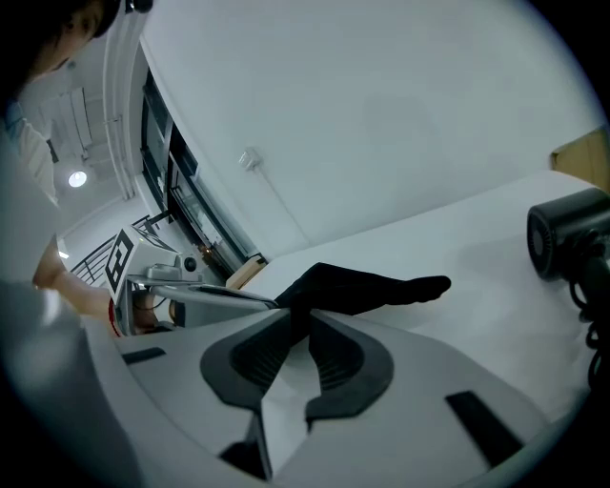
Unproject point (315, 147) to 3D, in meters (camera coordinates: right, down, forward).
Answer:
(0.052, -0.325, 0.460)

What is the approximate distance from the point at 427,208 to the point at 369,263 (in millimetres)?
319

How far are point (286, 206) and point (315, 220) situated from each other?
0.518 ft

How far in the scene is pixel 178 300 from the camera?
8.4cm

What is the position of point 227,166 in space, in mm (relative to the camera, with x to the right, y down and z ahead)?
(-413, -406, 705)

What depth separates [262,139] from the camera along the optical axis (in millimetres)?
534

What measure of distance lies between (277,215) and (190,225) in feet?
8.988

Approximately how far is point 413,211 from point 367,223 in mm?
170

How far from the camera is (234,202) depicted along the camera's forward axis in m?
0.828

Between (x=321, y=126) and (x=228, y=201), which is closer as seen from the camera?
(x=321, y=126)

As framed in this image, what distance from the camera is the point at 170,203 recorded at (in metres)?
2.449

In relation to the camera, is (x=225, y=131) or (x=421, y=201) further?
(x=225, y=131)

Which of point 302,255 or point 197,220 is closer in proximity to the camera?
point 302,255

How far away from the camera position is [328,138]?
425 mm

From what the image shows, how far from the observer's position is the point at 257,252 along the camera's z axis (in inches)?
68.18

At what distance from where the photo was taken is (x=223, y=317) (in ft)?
0.303

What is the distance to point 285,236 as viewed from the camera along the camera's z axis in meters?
0.782
